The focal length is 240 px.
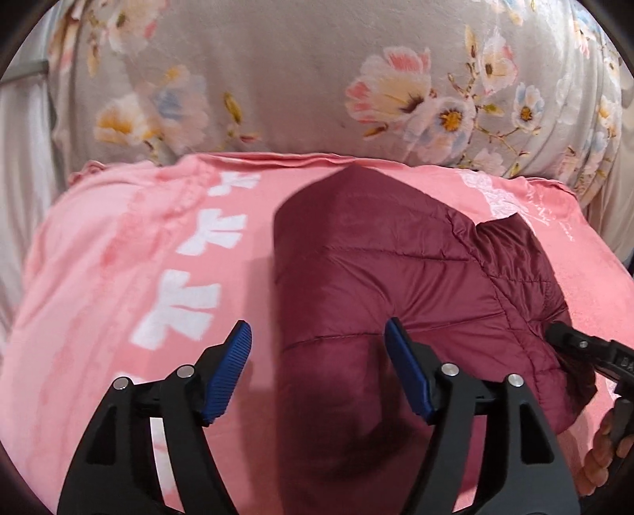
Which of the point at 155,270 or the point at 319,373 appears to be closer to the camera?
the point at 319,373

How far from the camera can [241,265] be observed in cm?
29.7

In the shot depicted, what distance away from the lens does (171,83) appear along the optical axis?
1.051 ft

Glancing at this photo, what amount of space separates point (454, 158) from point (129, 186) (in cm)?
75.8

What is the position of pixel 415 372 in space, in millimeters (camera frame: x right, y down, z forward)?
(34, 40, 73)

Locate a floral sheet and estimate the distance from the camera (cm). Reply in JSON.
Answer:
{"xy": [297, 79], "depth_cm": 35.4}

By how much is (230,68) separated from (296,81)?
127 millimetres

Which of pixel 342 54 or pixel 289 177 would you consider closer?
pixel 342 54

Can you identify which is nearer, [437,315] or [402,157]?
[437,315]

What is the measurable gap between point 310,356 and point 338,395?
0.090ft

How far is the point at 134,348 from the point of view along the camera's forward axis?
183 mm

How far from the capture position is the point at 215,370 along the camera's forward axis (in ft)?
0.242

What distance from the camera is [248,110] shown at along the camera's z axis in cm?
39.8

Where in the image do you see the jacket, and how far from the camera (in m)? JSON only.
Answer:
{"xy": [395, 284], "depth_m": 0.153}

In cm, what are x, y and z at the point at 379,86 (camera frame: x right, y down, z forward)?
(11.8, -31.8, 36.5)

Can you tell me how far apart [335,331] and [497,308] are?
123 mm

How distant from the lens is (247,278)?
28.0cm

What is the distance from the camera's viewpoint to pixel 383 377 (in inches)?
4.43

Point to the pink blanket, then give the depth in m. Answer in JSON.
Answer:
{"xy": [118, 278], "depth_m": 0.263}

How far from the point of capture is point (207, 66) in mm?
312
